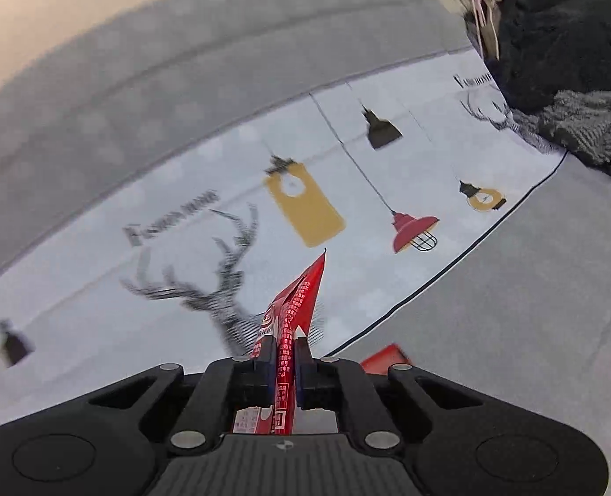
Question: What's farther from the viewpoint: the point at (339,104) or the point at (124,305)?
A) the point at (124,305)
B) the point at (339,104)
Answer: B) the point at (339,104)

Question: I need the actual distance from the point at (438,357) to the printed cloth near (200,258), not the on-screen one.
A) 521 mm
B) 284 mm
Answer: B) 284 mm

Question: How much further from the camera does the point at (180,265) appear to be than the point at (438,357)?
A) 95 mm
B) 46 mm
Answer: A) 95 mm

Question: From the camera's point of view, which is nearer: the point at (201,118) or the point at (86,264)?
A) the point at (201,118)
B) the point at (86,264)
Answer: B) the point at (86,264)

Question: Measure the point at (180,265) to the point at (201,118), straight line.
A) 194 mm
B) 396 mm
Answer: A) 194 mm

